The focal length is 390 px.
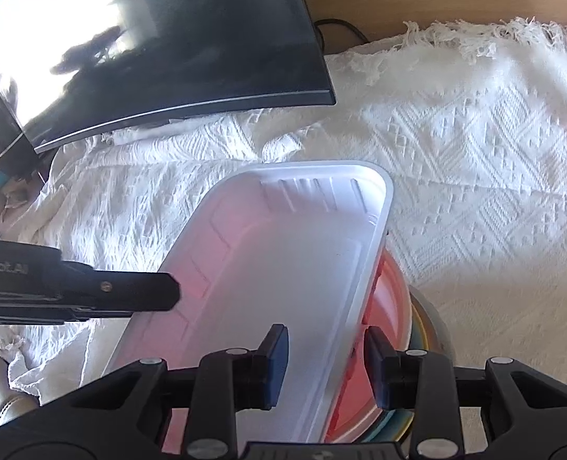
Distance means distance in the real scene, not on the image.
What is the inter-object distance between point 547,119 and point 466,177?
10.9 centimetres

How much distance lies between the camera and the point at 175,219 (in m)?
0.45

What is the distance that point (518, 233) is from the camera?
0.30 metres

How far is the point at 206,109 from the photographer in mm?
498

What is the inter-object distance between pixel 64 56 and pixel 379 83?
1.730 feet

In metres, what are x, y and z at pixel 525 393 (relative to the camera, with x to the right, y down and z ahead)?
(0.053, 0.037, 0.070)

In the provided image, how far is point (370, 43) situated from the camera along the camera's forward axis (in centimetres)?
44.5

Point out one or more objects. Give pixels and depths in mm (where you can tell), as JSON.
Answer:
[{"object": "white woven cloth", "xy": [502, 203], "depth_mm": 321}, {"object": "white rectangular tray", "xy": [276, 256]}]

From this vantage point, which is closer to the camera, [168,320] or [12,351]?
[168,320]

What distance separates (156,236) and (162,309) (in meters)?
0.29

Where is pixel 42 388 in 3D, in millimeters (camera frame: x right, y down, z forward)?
(-290, 180, 370)

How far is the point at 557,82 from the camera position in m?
0.31

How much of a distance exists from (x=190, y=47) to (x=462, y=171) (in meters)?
0.34

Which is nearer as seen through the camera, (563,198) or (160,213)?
(563,198)

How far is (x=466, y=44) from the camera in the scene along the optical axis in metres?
0.34

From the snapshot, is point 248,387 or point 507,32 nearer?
point 248,387

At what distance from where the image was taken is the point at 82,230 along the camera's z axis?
55.4 centimetres

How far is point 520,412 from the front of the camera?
58mm
